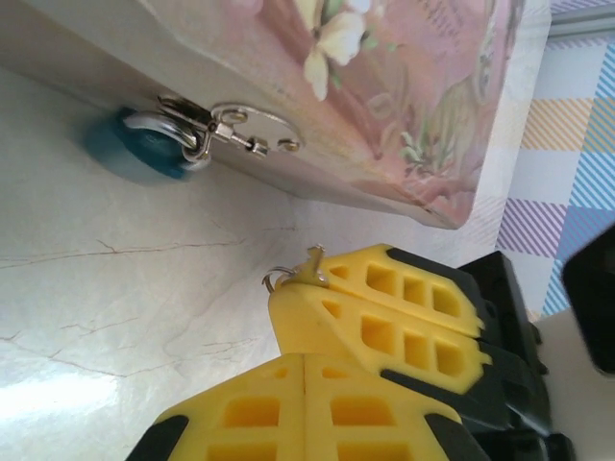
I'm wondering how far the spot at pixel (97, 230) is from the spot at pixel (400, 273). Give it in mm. 104
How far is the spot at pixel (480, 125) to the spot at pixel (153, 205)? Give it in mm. 132
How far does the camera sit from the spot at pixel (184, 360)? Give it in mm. 167
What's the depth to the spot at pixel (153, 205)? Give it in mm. 142
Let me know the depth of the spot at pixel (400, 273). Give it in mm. 125
